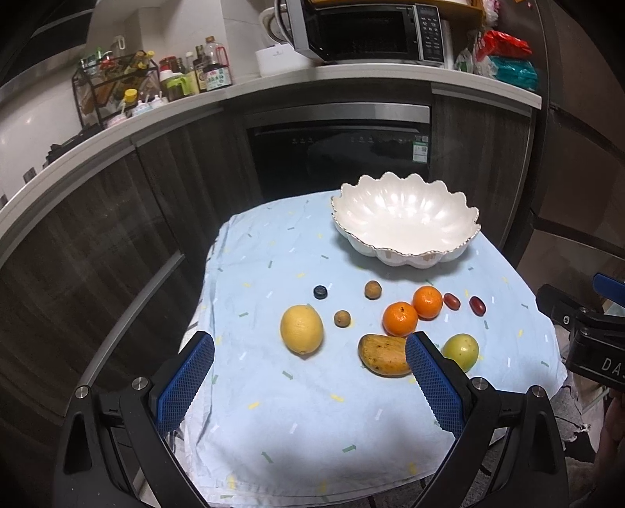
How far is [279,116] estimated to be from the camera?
636mm

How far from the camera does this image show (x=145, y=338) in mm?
513

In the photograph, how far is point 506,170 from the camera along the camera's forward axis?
485 millimetres

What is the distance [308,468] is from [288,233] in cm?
41.7

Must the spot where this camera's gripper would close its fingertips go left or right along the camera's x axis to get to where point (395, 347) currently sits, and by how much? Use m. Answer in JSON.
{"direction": "right", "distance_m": 0.098}

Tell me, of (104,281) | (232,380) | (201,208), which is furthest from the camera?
(201,208)

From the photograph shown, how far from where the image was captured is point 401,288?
1.153 feet

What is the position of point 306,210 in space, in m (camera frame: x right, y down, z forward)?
(-0.007, -0.131, 0.551)

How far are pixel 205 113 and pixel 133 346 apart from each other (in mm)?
688

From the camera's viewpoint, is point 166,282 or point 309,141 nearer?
point 166,282

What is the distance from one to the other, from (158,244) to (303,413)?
53.3 centimetres

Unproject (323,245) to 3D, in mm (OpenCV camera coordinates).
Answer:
(26, -38, 450)

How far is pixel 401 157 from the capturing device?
23.98 inches

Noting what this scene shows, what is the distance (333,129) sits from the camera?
24.51 inches

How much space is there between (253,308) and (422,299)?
246mm

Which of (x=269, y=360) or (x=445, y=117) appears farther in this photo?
(x=445, y=117)

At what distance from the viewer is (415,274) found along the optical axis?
0.367 m

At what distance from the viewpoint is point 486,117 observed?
1.366 feet

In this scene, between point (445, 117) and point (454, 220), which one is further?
point (445, 117)

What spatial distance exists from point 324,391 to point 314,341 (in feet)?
0.201

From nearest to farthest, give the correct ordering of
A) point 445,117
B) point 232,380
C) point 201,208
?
point 232,380
point 445,117
point 201,208

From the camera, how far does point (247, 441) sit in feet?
0.697

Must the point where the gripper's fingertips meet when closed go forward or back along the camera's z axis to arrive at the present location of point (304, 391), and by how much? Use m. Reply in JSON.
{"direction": "forward", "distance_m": 0.125}

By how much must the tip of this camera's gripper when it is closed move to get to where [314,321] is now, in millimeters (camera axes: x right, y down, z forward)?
(6, 30, 149)

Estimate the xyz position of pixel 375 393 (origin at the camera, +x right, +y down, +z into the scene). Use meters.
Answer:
(0.076, 0.145, 0.240)

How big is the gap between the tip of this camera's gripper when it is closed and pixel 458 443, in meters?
0.098

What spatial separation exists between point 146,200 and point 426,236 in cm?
63.0
